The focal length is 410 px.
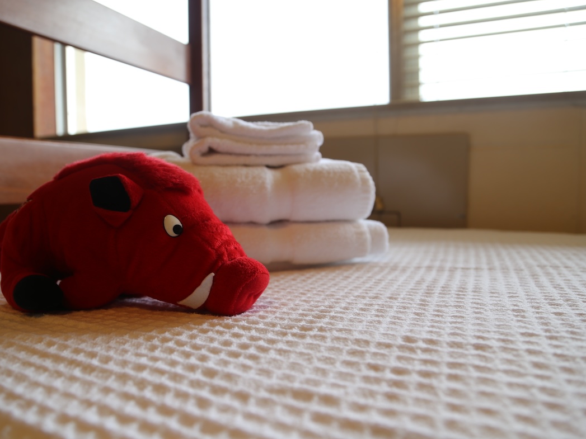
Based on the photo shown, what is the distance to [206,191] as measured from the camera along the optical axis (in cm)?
67

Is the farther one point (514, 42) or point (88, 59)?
point (88, 59)

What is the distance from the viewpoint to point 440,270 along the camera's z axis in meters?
0.69

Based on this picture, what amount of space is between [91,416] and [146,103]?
1.84m

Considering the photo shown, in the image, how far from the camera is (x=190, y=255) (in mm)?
444

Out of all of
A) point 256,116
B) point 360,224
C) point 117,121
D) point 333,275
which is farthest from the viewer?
point 117,121

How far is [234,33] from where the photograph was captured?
1.72 metres

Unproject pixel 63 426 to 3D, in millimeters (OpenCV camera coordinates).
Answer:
(-132, 119, 235)

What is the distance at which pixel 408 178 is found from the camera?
4.63ft

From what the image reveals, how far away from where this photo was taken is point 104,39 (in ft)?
3.13

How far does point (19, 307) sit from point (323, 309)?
0.34 m

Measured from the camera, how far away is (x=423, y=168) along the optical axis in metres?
1.39

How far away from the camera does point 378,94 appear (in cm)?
150

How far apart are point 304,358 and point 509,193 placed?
47.5 inches

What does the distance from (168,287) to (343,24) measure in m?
1.36

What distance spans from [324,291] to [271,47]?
1.35m

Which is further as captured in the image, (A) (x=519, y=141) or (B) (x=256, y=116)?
(B) (x=256, y=116)

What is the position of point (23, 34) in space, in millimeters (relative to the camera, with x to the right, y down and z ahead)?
(-1312, -901, 1981)

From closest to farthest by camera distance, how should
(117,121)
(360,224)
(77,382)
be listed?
1. (77,382)
2. (360,224)
3. (117,121)

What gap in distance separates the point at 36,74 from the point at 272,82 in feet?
3.96

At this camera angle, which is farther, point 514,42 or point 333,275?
point 514,42

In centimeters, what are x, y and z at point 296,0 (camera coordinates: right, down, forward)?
(1, -83, 158)

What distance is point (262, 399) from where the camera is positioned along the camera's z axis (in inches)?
10.5
